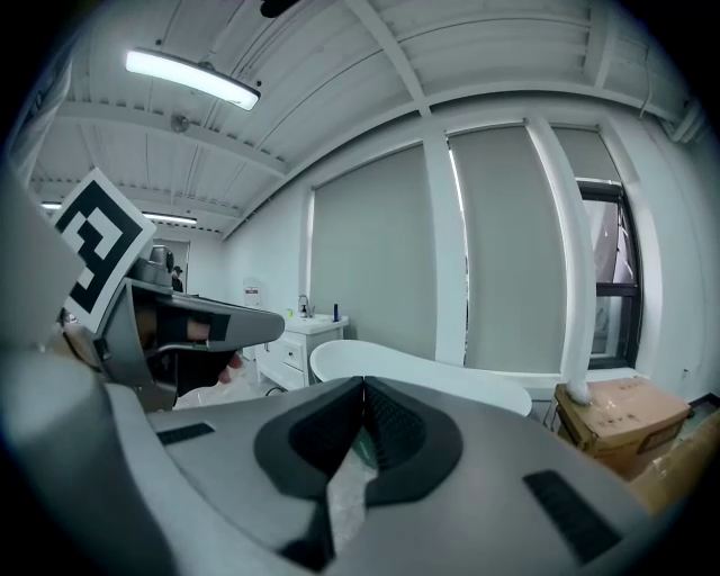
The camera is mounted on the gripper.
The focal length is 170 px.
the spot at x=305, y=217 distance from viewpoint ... 2.2 metres
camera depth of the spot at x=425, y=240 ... 1.4 metres
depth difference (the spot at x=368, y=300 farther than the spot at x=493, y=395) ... 0.8 metres
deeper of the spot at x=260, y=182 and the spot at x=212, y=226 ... the spot at x=212, y=226
